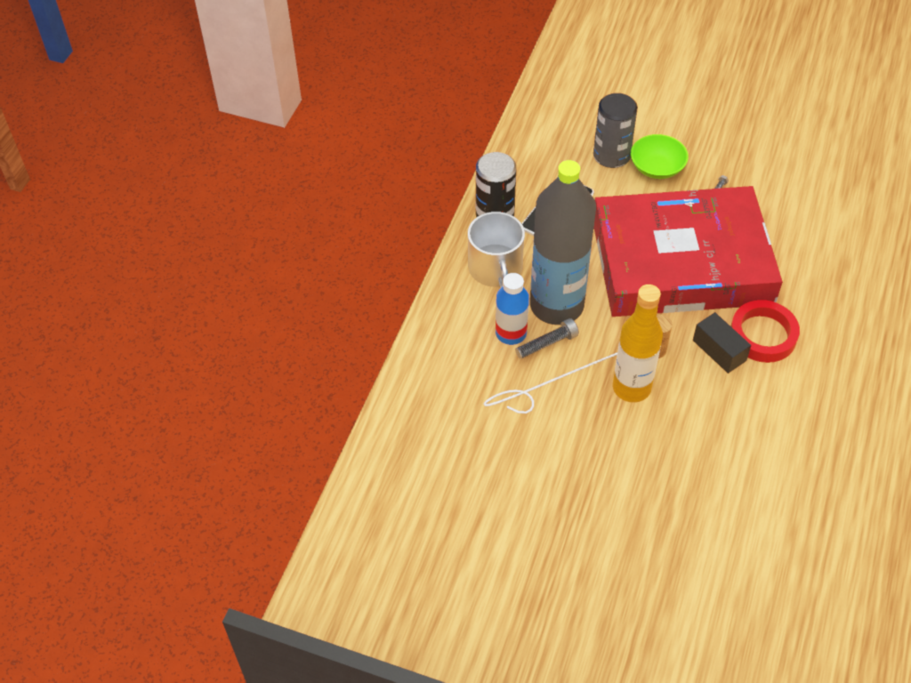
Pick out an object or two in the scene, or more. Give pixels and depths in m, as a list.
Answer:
- block [721, 342]: 1.917 m

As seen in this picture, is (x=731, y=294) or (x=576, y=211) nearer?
(x=576, y=211)

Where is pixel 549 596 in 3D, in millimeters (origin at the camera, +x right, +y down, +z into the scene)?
(129, 350, 1723)

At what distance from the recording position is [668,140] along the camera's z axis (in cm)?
219.6

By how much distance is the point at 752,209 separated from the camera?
6.742 feet

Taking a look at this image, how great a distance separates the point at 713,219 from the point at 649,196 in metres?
0.110

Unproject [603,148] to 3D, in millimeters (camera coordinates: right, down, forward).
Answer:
(254, -332, 2158)

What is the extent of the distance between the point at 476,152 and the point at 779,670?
81.69 inches

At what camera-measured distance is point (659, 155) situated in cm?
220.5

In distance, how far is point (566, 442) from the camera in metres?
1.867

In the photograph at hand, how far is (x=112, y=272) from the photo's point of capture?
322.4 centimetres

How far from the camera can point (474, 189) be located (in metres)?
2.167

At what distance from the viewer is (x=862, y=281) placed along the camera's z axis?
2.040 metres

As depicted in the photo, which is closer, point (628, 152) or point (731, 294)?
point (731, 294)

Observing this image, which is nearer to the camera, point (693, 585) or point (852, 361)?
point (693, 585)

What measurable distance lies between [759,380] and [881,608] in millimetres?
392

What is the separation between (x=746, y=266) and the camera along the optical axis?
6.512 ft

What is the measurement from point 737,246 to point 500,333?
407mm
